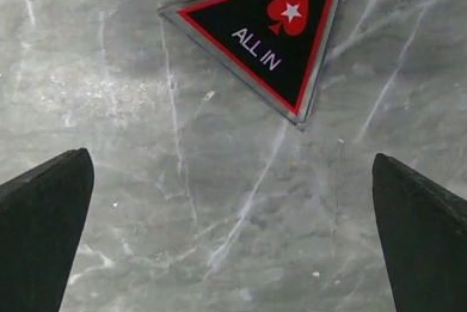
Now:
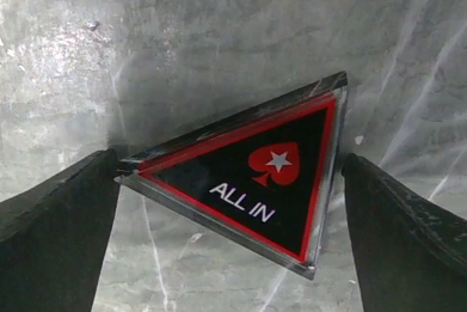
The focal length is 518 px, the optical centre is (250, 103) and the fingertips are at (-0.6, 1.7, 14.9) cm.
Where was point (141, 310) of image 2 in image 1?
[157, 176]
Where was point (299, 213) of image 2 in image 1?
[300, 64]
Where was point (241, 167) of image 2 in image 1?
[260, 15]
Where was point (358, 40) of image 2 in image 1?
out of view
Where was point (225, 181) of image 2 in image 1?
[245, 26]
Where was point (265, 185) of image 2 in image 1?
[277, 34]
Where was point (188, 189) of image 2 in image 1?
[214, 31]
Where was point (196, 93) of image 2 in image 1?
out of view
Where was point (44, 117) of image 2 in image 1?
out of view
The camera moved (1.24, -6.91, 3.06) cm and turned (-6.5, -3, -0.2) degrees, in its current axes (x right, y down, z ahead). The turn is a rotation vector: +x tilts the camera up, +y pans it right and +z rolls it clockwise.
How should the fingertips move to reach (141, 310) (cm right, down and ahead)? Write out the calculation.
Same point in image 1: (157, 176)
Lens distortion: small
With the camera's turn undone = (157, 176) rotated by (6.5, 3, 0.2) degrees = (185, 116)
Shift in y = 116 - 310 = -194 px
Pixels from centre = 116 - 103 = 13 px
Depth = (focal length * move down - pixels from centre * move ahead) / shift = (518 * (-6.91) - 13 * 3.06) / (-194) = (-3579.38 - 39.78) / (-194) = -3619.16 / (-194) = 18.7 cm
Right of the camera = (x - centre x) * depth / focal length = (141 - 250) * 18.7 / 518 = -3.9 cm
Down from the camera = (y - centre y) * depth / focal length = (310 - 103) * 18.7 / 518 = 7.5 cm
Offset = (right, down, depth) - fingertips = (-3.9, 7.5, 18.7) - (-0.6, 1.7, 14.9) = (-3.3, 5.8, 3.8) cm
Between the fingers? no
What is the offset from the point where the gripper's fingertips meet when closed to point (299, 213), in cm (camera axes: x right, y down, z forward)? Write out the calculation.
Same point in image 1: (300, 64)
Lens distortion: small
With the camera's turn undone = (300, 64) rotated by (6.5, 3, 0.2) degrees = (329, 4)
Shift in y = 4 - 213 = -209 px
Pixels from centre = 4 - 103 = -99 px
Depth = (focal length * move down - pixels from centre * move ahead) / shift = (518 * (-6.91) - (-99) * 3.06) / (-209) = (-3579.38 - (-302.94)) / (-209) = -3276.44 / (-209) = 15.7 cm
Right of the camera = (x - centre x) * depth / focal length = (299 - 250) * 15.7 / 518 = 1.5 cm
Down from the camera = (y - centre y) * depth / focal length = (213 - 103) * 15.7 / 518 = 3.3 cm
Offset = (right, down, depth) - fingertips = (1.5, 3.3, 15.7) - (-0.6, 1.7, 14.9) = (2.1, 1.6, 0.8) cm
Between the fingers? maybe
